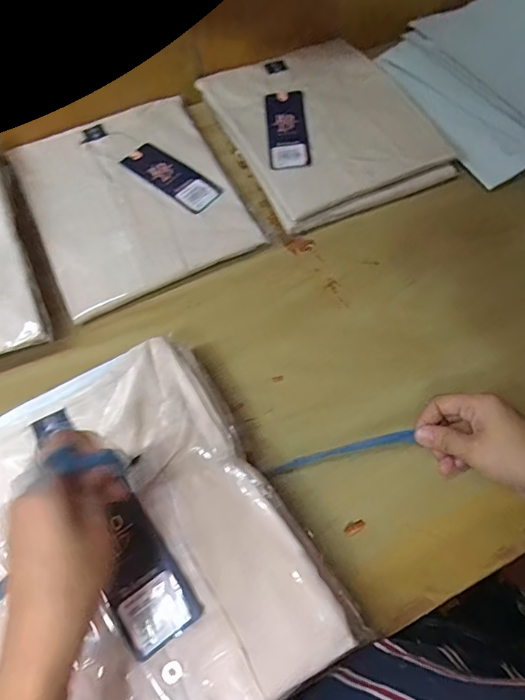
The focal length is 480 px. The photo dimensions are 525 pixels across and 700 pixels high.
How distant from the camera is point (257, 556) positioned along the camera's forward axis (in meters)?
0.315

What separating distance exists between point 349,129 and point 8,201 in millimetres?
365

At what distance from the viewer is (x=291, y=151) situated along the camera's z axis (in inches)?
20.56

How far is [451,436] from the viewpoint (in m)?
0.347

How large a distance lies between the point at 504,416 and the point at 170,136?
0.466m

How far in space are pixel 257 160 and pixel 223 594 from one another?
424mm

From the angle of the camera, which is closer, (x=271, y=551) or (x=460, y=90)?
(x=271, y=551)

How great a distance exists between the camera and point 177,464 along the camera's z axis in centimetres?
34.1

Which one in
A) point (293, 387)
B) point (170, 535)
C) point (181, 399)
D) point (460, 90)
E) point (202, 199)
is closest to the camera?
point (170, 535)

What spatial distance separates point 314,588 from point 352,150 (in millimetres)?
425

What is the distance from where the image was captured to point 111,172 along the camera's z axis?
535mm

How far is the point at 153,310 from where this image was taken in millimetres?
481

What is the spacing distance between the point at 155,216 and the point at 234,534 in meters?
0.334

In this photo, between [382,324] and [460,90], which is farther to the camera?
[460,90]

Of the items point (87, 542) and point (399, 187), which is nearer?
point (87, 542)

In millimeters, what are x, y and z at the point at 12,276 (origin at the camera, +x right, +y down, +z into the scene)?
(-227, -67, 439)

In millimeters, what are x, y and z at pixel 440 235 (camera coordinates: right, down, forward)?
(194, -124, 526)

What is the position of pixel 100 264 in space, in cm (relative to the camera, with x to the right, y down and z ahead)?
(-16.3, -8.6, 48.7)

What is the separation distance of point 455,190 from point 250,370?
0.307 metres

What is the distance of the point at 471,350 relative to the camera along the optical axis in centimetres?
46.2

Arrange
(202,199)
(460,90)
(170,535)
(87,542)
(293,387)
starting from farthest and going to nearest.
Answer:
(460,90) > (202,199) > (293,387) > (170,535) > (87,542)

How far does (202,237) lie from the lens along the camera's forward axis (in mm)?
492

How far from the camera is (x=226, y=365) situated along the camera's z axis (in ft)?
1.503
